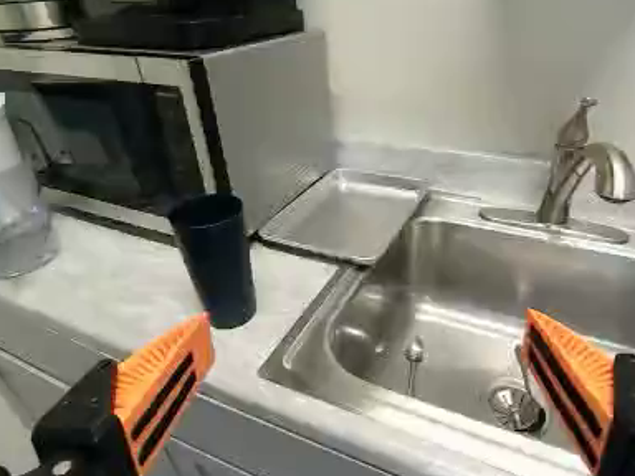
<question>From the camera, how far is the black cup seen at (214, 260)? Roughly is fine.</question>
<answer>Around 48 centimetres.</answer>
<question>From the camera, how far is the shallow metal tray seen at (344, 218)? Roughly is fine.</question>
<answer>Around 78 centimetres.</answer>
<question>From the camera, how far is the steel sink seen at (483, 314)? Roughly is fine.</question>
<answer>Around 81 centimetres.</answer>
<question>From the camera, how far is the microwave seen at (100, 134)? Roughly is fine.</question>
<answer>Around 63 centimetres.</answer>
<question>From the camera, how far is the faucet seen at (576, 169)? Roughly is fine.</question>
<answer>Around 62 centimetres.</answer>
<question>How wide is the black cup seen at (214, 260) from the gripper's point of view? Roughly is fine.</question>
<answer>Close to 8 centimetres.</answer>
